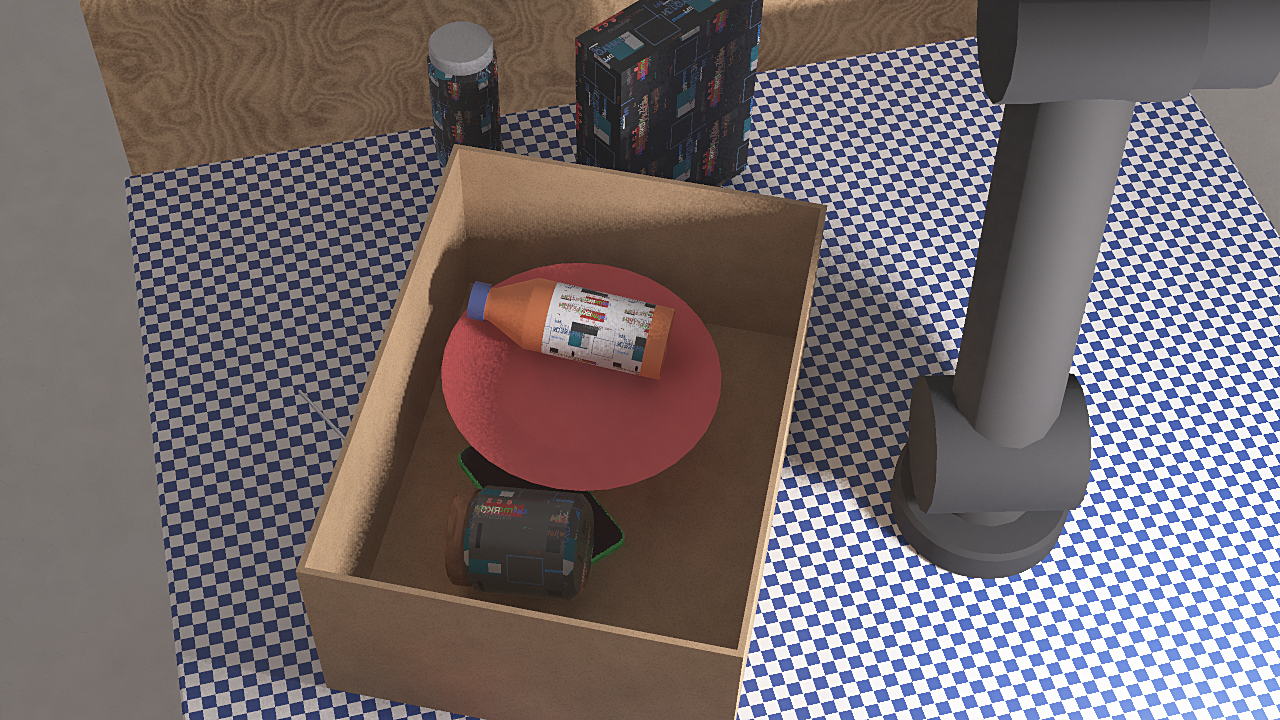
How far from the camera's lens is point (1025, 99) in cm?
106.2

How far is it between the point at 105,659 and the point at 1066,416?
1.432 metres

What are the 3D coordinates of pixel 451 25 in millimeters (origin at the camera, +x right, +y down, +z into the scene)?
(-164, -290, 1518)

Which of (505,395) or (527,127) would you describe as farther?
(527,127)

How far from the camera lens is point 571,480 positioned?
1301 mm

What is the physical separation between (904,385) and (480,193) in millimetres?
388

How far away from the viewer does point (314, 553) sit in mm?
1176

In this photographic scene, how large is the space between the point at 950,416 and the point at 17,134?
6.546 feet

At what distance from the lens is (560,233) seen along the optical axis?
1446mm

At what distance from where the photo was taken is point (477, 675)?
1223mm

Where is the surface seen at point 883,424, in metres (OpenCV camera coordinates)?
(0.201, 0.053, 1.444)

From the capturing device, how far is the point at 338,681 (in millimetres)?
1277

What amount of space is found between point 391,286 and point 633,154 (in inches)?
9.63

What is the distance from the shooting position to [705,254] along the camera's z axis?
1.430 m

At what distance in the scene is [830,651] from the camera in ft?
4.322

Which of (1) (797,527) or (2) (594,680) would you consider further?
(1) (797,527)

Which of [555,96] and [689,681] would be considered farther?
[555,96]
